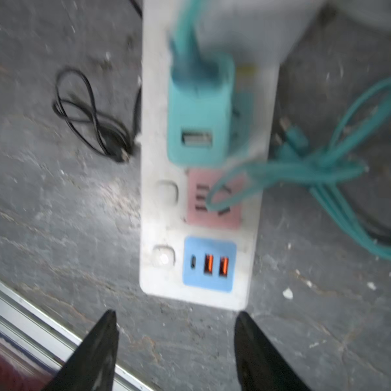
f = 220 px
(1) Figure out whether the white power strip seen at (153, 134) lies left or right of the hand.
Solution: Left
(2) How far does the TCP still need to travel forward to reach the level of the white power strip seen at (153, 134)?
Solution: About 7.7 centimeters
